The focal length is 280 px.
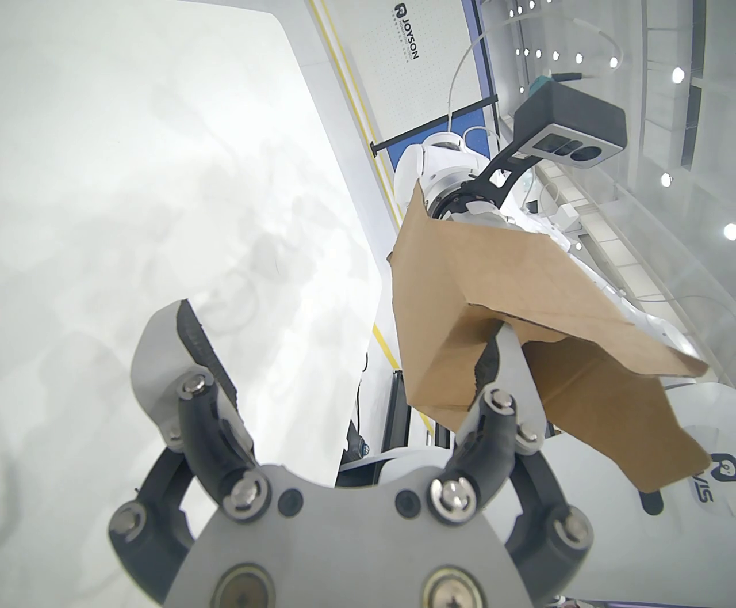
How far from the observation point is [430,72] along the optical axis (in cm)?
221.0

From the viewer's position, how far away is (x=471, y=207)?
0.782 ft

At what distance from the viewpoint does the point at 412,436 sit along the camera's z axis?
2.45 metres

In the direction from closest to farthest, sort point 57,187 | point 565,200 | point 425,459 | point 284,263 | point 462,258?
point 462,258 → point 57,187 → point 284,263 → point 425,459 → point 565,200

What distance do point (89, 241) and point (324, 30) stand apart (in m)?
2.98

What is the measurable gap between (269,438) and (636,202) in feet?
18.89

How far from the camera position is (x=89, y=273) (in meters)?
0.18

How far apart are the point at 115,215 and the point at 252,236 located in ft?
0.48

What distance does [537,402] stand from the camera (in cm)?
8.6

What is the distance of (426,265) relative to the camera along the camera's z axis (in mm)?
156

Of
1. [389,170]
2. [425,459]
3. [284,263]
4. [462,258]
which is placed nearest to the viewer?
[462,258]

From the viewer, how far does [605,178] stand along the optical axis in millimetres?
4179

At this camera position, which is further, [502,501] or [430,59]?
[430,59]

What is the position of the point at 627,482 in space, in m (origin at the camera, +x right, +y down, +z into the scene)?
(0.336, 0.212, 0.304)

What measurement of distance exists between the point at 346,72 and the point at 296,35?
0.77m

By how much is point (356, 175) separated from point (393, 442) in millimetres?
2125

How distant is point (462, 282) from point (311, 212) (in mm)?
389

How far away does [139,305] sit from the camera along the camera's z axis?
0.21m

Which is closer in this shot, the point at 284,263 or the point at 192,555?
the point at 192,555

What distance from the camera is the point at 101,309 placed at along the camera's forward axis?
0.18m

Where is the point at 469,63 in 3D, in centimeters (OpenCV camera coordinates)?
(94.5, -196.8, 208.7)

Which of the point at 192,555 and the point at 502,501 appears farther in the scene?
the point at 502,501

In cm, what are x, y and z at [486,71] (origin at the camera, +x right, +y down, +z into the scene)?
(108.1, -190.3, 209.1)
